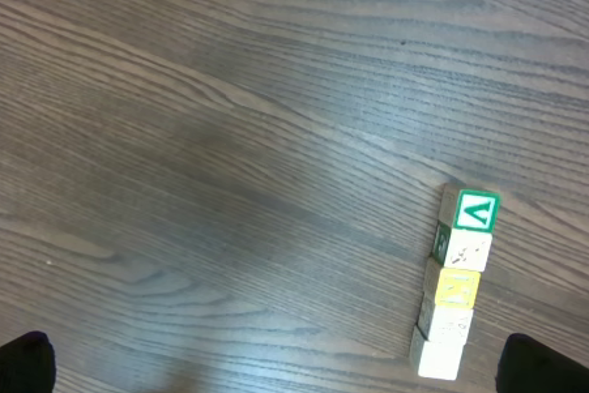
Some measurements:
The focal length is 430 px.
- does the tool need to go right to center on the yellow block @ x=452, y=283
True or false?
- true
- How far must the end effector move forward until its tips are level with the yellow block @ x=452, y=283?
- 18.9 cm
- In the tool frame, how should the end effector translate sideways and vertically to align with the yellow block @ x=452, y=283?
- 13.7 cm right and 11.9 cm down
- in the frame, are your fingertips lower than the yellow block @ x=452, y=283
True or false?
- true
